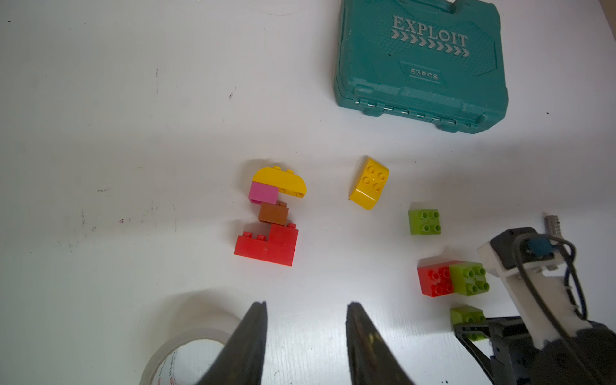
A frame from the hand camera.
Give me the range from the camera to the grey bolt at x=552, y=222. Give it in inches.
12.8 in.
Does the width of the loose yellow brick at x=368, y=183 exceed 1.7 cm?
Yes.
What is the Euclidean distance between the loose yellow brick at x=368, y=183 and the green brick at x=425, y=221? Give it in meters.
0.091 m.
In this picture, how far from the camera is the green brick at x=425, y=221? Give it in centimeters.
28.3 cm.
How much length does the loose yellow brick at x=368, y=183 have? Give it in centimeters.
5.9 cm.
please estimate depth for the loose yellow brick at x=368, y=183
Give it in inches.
10.9 in.
